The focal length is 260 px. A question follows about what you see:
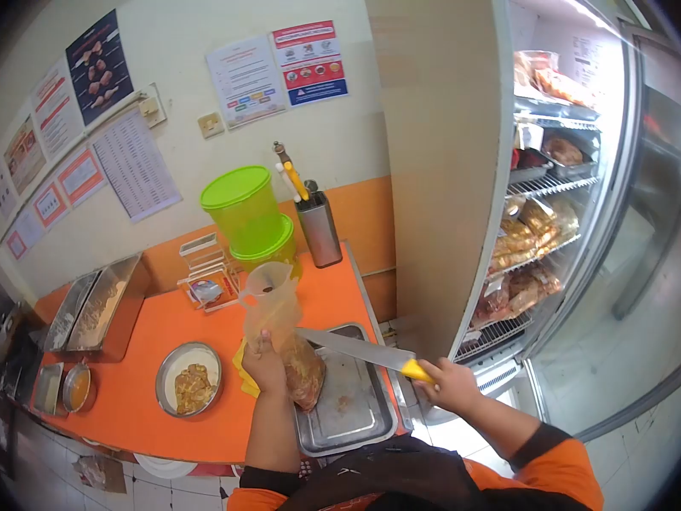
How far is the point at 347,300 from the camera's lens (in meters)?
0.788

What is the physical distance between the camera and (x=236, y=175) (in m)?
0.657

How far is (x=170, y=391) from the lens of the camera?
531 millimetres

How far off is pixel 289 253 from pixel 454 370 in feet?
1.820

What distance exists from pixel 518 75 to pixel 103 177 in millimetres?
1355

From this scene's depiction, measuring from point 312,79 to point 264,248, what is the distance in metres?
0.582

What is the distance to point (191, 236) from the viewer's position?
99.7cm

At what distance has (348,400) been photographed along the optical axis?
20.85 inches

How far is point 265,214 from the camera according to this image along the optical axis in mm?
701

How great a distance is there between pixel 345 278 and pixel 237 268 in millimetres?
378

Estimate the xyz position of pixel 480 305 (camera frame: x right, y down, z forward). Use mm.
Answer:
(413, 148, 681)

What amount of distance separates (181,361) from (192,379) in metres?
0.068

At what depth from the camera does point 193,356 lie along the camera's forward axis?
0.613 m

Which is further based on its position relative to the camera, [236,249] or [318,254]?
[318,254]

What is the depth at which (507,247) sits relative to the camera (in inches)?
19.81

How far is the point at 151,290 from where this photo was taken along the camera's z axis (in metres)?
1.012

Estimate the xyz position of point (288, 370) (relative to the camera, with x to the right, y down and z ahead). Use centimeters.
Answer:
(-10.1, 23.0, 47.9)

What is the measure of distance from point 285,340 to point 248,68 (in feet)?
2.655

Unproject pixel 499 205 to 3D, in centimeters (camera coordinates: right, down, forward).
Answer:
(25.2, -7.8, 35.2)
